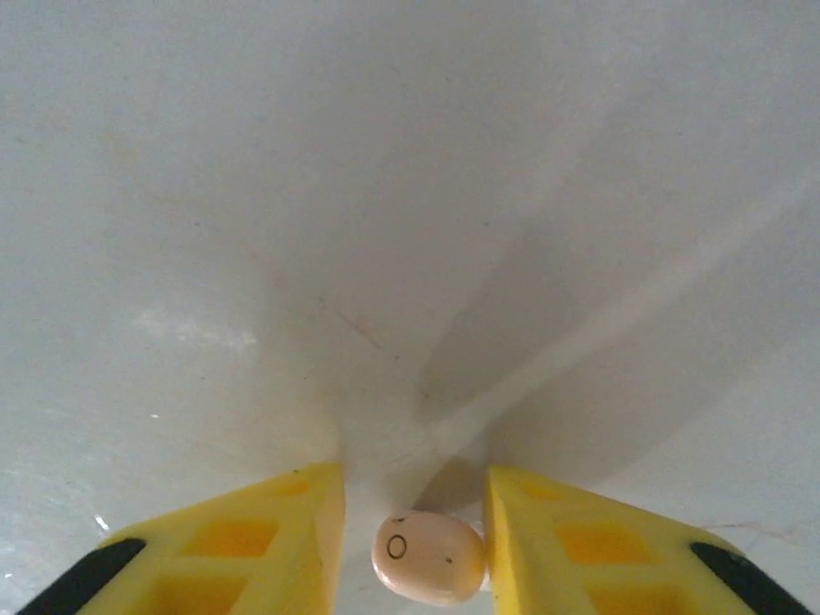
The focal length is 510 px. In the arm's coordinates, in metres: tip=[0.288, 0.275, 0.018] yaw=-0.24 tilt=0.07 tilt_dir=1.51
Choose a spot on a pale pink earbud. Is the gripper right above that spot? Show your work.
Pale pink earbud: pixel (429, 557)
Spot straight below the gripper: (414, 487)
Gap right in the picture ~ 0.003 m
Gap up in the picture ~ -0.008 m
Picture right, in the arm's axes = (cos(yaw), sin(yaw)) = (cos(-0.24), sin(-0.24)) = (0.971, -0.238)
Picture up, in the arm's axes = (-sin(yaw), cos(yaw)) = (0.238, 0.971)
Move = gap right * picture right + gap up * picture up = 0.003 * (0.971, -0.238) + (-0.008) * (0.238, 0.971) = (0.001, -0.008) m
Goal = tip + move = (0.288, 0.275) + (0.001, -0.008) = (0.289, 0.267) m
Length of the move = sqrt(0.001**2 + (-0.008)**2) = 0.008 m
Lined up (within 0.02 m)? 0.008 < 0.02, so yes
